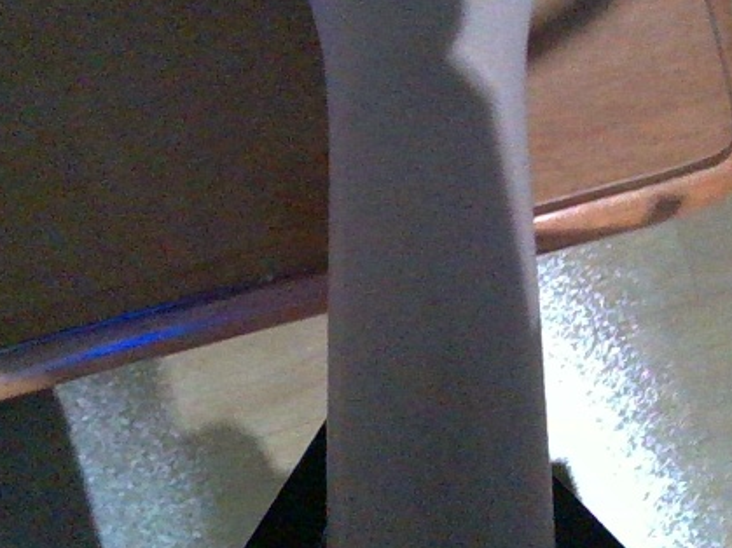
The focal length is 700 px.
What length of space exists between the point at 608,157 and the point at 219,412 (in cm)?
52.9

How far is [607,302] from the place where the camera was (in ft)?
2.127

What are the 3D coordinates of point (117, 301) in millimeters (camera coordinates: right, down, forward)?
(-52, 6, 145)

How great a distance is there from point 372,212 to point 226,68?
0.078 m

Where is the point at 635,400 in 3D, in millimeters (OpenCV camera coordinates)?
(250, 118, 647)

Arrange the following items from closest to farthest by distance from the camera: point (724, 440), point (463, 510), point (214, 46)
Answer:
1. point (463, 510)
2. point (214, 46)
3. point (724, 440)

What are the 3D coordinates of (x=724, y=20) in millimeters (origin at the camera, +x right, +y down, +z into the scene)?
(72, -51, 142)

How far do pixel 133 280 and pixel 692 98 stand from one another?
122 mm

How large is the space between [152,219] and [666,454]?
0.623 m

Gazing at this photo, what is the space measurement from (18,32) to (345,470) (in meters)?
0.125

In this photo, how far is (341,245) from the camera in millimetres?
78

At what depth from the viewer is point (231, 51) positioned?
14.0 cm

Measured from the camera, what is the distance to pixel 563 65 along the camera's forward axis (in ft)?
0.476

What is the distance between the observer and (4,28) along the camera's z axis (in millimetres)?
145

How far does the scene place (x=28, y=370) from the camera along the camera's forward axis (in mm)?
147

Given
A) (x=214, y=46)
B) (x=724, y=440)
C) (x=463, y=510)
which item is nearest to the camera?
(x=463, y=510)

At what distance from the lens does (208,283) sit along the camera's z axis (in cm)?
14.3

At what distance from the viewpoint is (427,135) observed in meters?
0.077

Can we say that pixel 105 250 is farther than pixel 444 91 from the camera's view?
Yes

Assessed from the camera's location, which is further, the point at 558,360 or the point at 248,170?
the point at 558,360

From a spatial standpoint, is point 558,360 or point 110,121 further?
point 558,360

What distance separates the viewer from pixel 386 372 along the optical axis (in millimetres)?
71
